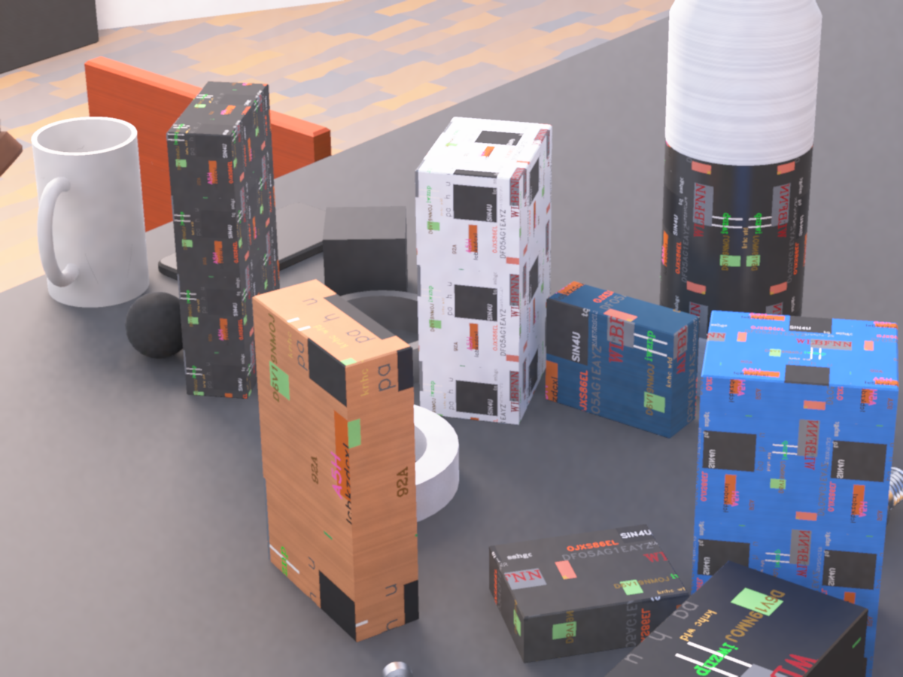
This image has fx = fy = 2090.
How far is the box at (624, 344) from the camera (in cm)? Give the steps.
Physical span ≈ 7.5 cm
Edge pixels: (604, 417), (637, 299)
Span in the image = √((637 − 604)² + (417 − 299)²) = 123 px
Distance from the camera = focal length × physical span / span in the image = 2090 × 7.5 / 123 = 127.4 cm
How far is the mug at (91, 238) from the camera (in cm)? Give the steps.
Physical span ≈ 13.0 cm
Edge pixels: (81, 118), (97, 306)
Span in the image = √((97 − 81)² + (306 − 118)²) = 189 px
Distance from the camera = focal length × physical span / span in the image = 2090 × 13.0 / 189 = 143.8 cm
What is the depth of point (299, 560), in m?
1.092
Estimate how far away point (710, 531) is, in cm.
100.2
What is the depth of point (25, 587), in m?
1.108
